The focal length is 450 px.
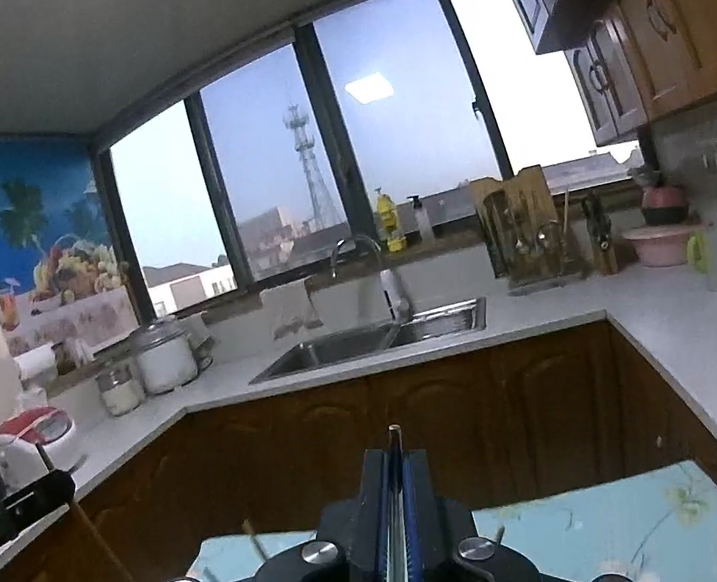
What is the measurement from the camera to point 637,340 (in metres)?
0.812

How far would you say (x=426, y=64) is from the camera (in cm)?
181.1

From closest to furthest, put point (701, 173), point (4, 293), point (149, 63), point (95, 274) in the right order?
1. point (701, 173)
2. point (4, 293)
3. point (149, 63)
4. point (95, 274)

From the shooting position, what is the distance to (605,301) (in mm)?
1147

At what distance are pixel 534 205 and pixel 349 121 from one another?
0.930 metres

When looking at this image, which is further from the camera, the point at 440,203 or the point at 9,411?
the point at 440,203

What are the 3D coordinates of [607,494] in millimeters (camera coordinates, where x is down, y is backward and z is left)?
(258, -481, -323)

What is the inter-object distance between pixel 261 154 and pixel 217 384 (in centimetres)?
109.0

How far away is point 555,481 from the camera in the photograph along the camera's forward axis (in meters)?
1.209

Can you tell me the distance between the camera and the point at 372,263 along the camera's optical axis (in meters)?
1.819

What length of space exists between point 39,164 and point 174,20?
1.003 m

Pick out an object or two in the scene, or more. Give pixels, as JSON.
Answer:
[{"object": "rice cooker", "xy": [34, 437]}, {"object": "thin metal utensil handle", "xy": [395, 440]}]

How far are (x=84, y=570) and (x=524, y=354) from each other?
137.7 centimetres

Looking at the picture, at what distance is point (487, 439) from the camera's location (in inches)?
48.94

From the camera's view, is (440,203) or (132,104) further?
(132,104)

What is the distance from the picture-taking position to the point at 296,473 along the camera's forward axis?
4.720 feet

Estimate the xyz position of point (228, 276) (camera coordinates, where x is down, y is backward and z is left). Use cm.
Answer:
(-8.2, -219.6, 64.5)

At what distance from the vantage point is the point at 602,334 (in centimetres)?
110.3
